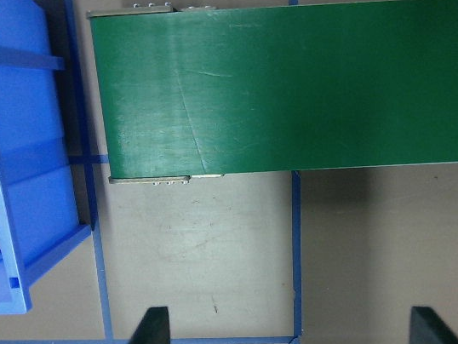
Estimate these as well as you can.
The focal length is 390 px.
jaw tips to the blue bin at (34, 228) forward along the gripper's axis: 213 millimeters
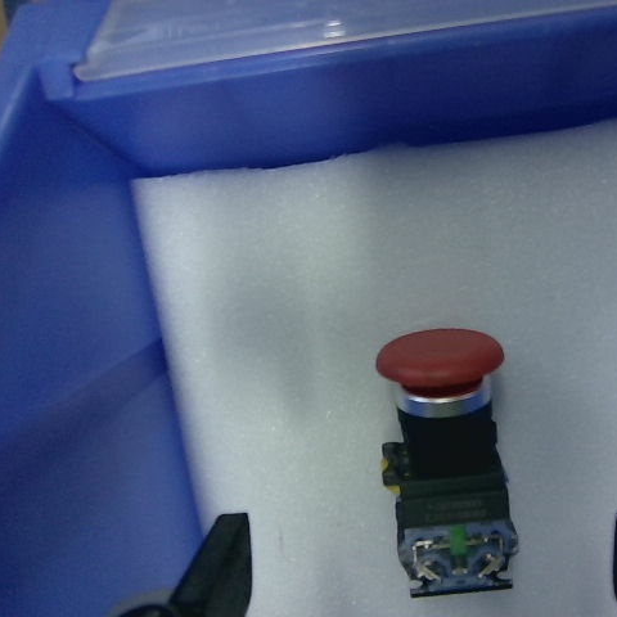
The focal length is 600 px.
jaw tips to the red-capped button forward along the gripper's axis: 13 millimeters
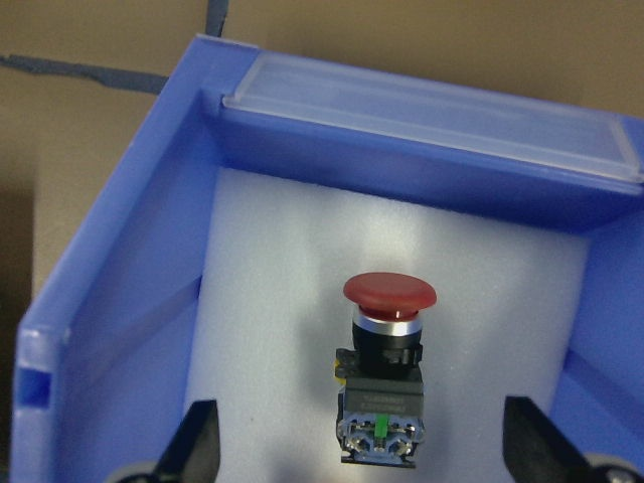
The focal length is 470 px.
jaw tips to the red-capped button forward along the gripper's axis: 30 millimeters
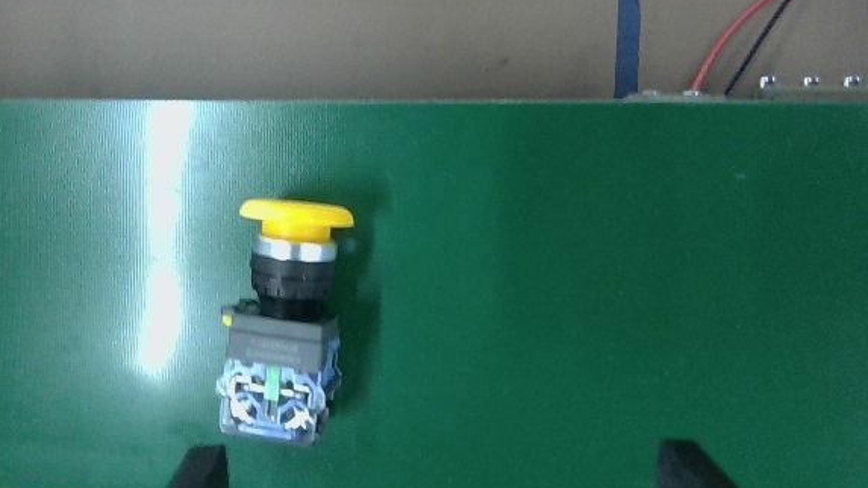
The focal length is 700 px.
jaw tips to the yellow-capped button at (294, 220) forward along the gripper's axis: 90 millimeters
